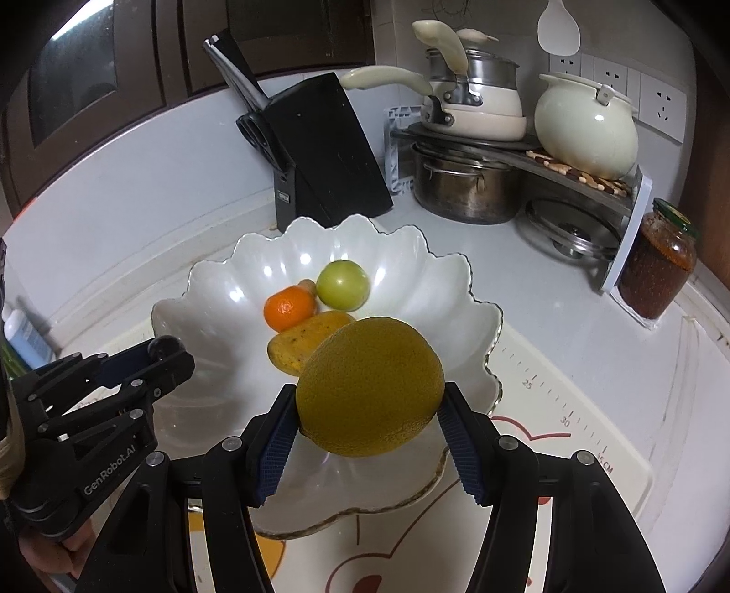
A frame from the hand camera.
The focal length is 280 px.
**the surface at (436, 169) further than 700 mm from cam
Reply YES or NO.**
NO

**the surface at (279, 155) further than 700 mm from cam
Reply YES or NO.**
NO

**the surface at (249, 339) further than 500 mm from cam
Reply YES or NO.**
NO

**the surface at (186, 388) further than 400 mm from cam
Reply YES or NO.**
NO

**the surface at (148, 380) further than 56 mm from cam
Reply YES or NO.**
YES

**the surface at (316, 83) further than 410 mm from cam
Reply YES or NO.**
NO

